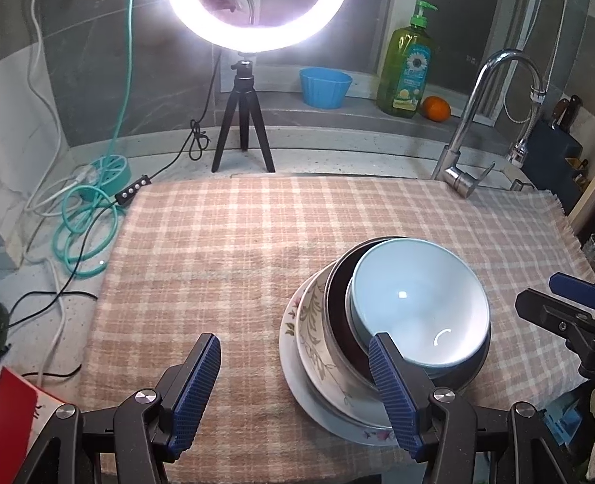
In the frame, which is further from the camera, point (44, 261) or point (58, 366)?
point (44, 261)

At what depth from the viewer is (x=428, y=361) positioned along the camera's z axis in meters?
0.157

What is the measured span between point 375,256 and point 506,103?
2.708 ft

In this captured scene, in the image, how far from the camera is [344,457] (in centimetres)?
21.3

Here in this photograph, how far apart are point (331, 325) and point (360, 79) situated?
25.06 inches

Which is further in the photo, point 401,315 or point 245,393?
point 245,393

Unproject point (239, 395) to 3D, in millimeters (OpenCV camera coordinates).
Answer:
(-55, 144, 246)

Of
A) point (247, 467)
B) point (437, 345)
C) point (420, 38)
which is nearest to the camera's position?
point (437, 345)

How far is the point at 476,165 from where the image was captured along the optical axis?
2.221 feet

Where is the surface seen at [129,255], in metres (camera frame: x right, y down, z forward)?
(-0.217, 0.014, 0.335)

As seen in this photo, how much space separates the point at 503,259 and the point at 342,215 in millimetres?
288

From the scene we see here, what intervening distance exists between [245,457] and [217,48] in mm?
607

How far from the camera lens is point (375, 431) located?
0.209 m

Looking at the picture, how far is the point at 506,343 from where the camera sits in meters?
0.301

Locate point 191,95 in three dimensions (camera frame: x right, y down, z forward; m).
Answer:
(-0.206, -0.289, 0.497)

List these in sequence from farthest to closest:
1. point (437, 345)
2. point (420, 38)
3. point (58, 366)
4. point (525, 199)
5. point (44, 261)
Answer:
point (525, 199) → point (420, 38) → point (44, 261) → point (58, 366) → point (437, 345)

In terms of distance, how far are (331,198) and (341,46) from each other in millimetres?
417

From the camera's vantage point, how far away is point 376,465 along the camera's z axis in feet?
0.681

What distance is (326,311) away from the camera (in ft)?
0.668

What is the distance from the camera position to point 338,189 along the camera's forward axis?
0.469m

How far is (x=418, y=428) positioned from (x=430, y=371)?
0.108 meters

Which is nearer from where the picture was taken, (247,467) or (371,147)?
(247,467)

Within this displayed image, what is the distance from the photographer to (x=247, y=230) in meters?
0.386
